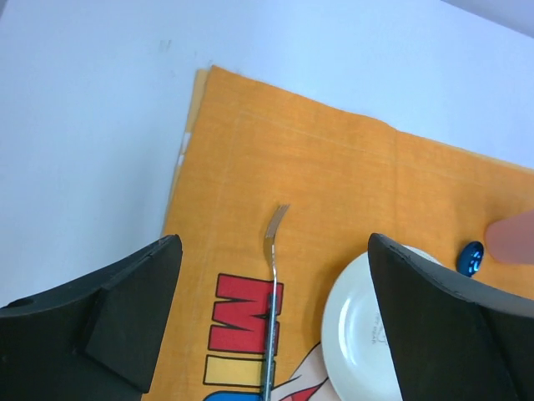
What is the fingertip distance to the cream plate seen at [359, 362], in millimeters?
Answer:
285 millimeters
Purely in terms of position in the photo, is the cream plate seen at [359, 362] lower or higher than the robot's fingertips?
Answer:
lower
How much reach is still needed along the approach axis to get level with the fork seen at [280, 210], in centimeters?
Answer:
15.1 centimeters
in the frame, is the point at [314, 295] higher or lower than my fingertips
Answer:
lower
